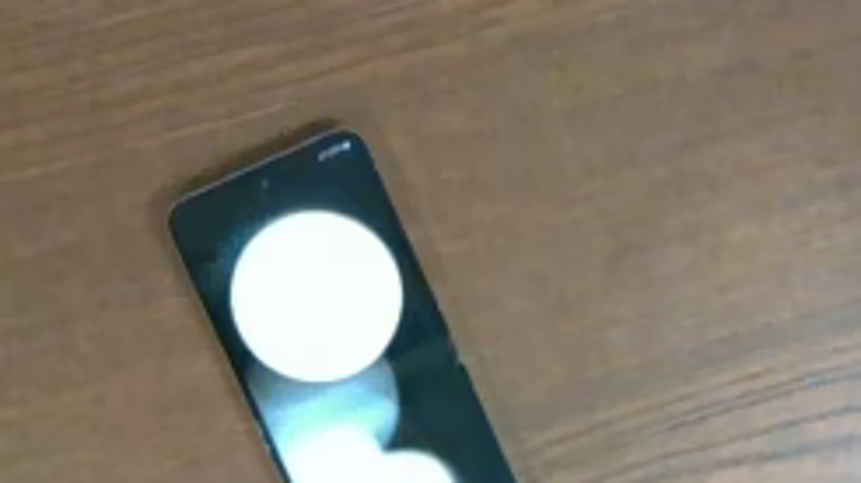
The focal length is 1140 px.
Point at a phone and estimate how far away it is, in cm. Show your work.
Pixel: (295, 246)
Edges: (264, 432), (455, 346)
Apparent size = √((455 − 264)² + (432 − 346)²) = 209 px
Real size ≈ 7.0 cm
Depth = focal length × real size / apparent size = 1140 × 7.0 / 209 = 38.2 cm
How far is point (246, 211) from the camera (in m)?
0.380
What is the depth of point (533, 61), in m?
0.386
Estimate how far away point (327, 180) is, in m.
0.379
